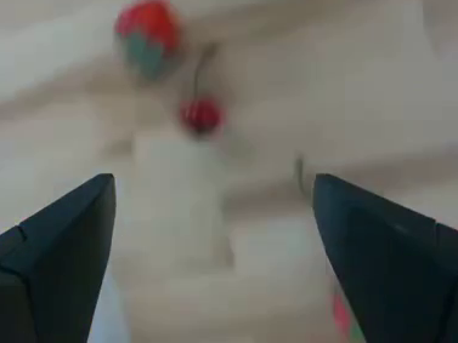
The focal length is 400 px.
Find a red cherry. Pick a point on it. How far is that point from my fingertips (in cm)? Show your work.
Where the fingertips would meet: at (226, 192), depth ≈ 10.9 cm
Red cherry: at (202, 112), depth ≈ 23.3 cm
Ahead = object depth - fingertip depth = 23.3 - 10.9 = 12.4 cm
Right of the fingertips ≈ -0.2 cm
Down from the fingertips ≈ -2.6 cm
Straight-line distance = √(ahead² + right² + down²) = √(12.4² + (-0.2)² + (-2.6)²) = 12.7 cm
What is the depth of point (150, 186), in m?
0.243
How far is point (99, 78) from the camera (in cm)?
25.9
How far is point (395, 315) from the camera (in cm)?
7.4
